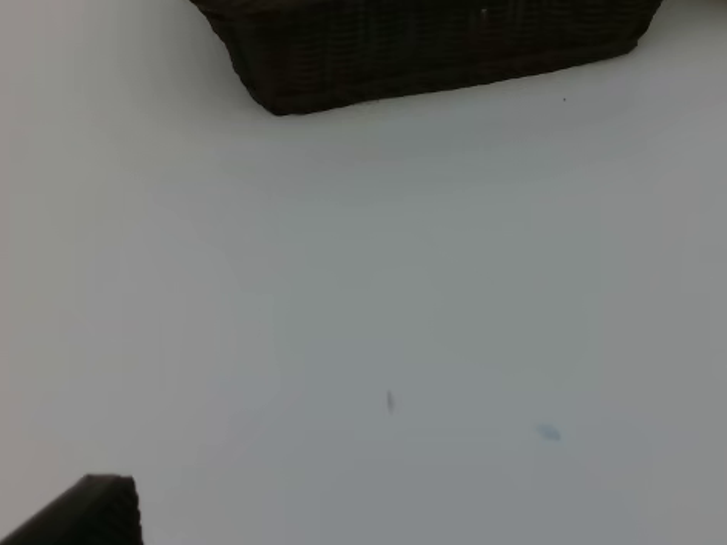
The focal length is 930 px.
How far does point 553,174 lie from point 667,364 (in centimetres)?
12.6

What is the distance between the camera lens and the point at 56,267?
468 millimetres

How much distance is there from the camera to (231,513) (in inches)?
15.19

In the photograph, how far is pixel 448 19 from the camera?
0.485m

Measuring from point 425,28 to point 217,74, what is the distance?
13.4 centimetres

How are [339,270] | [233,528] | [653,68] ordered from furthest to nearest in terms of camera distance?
[653,68], [339,270], [233,528]

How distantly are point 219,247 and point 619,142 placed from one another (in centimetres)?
22.5

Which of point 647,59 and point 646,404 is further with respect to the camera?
point 647,59

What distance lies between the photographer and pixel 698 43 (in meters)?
0.558

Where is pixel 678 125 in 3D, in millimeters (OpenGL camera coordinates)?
(176, 82, -517)

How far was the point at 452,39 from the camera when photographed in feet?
1.638

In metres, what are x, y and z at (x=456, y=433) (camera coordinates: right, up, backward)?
(0.040, -0.070, -0.403)

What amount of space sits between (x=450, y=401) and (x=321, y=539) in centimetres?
8.3

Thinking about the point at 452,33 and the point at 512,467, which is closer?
the point at 512,467

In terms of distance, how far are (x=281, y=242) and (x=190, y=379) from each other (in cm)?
8.7

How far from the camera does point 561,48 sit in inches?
20.71

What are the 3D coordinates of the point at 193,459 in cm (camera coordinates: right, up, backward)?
(-7.2, -7.9, -40.2)

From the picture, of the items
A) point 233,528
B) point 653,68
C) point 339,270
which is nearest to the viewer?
point 233,528

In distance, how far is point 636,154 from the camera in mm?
504

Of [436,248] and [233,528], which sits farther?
[436,248]

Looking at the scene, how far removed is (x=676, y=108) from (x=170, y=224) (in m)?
0.288

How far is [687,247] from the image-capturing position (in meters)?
0.464

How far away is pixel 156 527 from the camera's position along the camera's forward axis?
1.258 ft
